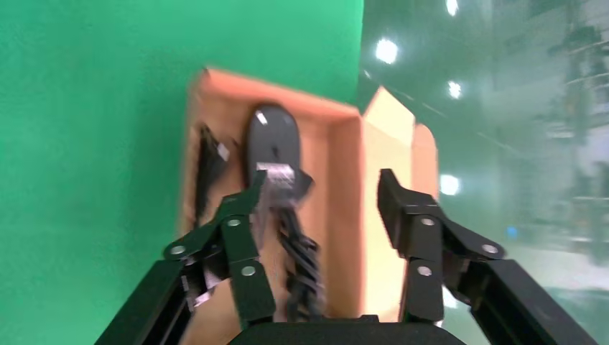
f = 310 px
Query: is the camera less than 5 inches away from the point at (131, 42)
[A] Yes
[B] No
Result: [B] No
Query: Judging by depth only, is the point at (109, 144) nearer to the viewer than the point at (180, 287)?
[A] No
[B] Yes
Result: [A] No
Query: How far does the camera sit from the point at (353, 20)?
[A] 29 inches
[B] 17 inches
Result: [B] 17 inches
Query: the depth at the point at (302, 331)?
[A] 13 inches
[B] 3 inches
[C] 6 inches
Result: [B] 3 inches
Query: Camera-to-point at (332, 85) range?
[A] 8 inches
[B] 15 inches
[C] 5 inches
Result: [B] 15 inches
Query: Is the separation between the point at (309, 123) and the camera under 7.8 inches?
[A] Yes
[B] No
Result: [B] No
